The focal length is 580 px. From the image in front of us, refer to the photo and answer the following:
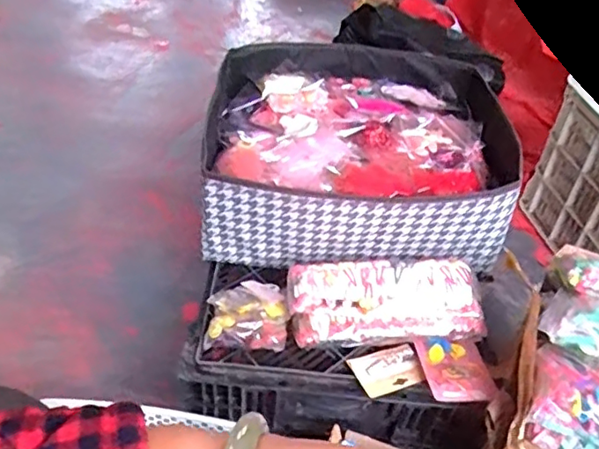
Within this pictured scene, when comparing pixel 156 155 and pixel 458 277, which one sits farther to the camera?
pixel 156 155

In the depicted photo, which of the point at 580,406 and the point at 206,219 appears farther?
the point at 206,219

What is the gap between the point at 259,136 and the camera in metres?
0.782

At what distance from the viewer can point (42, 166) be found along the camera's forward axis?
131.3cm

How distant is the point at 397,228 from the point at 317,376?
0.671 ft

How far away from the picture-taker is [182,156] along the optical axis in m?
1.306

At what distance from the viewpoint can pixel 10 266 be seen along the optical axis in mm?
1055

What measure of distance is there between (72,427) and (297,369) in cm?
47.0

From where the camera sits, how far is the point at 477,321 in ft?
2.313

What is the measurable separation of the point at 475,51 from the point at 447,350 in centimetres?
102.3

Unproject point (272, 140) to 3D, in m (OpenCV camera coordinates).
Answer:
(-0.036, -0.112, 0.769)

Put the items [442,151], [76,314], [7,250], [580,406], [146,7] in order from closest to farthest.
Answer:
[580,406] < [442,151] < [76,314] < [7,250] < [146,7]

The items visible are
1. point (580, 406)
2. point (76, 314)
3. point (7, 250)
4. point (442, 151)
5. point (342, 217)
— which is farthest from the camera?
point (7, 250)

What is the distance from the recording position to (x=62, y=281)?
1.007 m

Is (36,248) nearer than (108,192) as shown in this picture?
Yes

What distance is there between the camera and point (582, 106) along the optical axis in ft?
3.328

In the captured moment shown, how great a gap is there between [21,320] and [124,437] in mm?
804

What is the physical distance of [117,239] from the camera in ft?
3.652

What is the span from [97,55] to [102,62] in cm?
3.0

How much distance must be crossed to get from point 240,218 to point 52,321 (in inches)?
17.37

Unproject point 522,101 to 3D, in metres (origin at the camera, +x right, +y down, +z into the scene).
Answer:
(0.611, -0.336, 1.585)

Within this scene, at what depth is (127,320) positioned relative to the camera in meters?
0.968

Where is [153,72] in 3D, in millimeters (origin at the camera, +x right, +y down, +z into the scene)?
(-402, -419, 1596)
